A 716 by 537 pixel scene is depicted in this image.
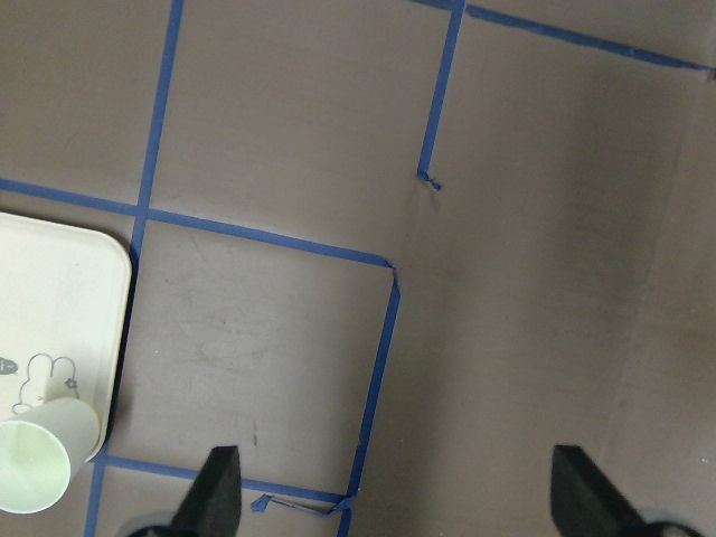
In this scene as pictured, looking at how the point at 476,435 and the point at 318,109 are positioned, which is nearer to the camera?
the point at 318,109

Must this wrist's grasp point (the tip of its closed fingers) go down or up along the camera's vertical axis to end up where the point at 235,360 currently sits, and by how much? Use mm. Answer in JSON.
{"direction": "down", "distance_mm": 27}

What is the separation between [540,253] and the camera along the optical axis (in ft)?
1.621

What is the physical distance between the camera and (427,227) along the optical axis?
0.484m

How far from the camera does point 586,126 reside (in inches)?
19.05

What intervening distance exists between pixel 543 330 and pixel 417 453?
171 mm

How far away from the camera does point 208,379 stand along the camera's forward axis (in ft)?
1.600

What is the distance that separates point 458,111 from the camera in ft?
1.557

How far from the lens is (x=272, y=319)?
19.09 inches

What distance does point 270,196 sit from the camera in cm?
47.2

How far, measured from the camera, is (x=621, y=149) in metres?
0.488

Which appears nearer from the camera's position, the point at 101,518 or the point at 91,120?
the point at 91,120

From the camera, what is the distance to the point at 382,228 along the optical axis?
48.2 centimetres

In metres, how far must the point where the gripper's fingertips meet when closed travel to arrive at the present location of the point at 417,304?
0.335

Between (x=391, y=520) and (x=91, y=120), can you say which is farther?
(x=391, y=520)

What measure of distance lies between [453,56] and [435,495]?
0.419 m

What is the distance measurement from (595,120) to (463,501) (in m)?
0.390

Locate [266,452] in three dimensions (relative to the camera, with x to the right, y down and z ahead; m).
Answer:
(-0.090, 0.175, 0.499)

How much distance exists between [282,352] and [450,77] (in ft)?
0.975

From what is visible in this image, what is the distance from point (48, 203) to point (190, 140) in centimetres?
13.8

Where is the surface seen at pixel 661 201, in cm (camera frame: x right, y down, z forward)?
(28.8, -6.6, 49.6)

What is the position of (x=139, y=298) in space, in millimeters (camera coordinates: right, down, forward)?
(-203, 25, 475)

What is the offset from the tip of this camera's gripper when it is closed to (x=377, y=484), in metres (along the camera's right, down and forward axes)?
(0.004, 0.153, 0.349)

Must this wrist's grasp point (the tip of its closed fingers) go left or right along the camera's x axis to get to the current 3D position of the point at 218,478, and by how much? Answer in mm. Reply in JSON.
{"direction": "left", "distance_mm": 47}

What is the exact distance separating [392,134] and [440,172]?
0.056m
